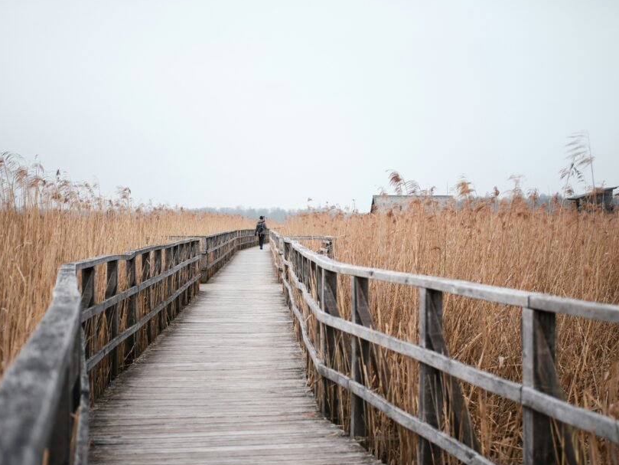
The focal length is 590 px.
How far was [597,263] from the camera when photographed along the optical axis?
4641 mm

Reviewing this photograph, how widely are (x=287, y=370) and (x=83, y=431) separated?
409 centimetres

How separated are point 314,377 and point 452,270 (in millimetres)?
1590

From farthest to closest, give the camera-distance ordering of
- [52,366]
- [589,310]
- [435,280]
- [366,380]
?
[366,380], [435,280], [589,310], [52,366]

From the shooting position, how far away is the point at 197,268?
1317 centimetres

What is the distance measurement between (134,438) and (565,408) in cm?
315

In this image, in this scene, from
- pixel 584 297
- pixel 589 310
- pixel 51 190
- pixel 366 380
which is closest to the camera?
pixel 589 310

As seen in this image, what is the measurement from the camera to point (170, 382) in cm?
583

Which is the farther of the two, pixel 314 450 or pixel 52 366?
pixel 314 450

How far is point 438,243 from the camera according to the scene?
5424 mm

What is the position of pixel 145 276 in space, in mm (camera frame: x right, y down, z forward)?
(-2075, 564, 7484)

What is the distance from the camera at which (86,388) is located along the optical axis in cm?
275

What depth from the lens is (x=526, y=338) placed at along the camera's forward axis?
238cm

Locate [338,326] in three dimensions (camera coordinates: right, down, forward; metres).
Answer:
(0.22, 0.71, 4.41)

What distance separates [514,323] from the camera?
432cm

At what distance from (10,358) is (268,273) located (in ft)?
47.6

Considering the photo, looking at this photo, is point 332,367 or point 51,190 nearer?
point 332,367

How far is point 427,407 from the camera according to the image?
10.5 feet

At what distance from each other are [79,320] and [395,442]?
96.1 inches

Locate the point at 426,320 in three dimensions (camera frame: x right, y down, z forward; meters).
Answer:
(0.63, 0.48, 3.18)

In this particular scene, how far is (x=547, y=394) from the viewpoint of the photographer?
2309 millimetres

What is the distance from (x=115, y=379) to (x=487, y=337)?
12.3 ft

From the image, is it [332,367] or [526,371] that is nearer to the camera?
[526,371]
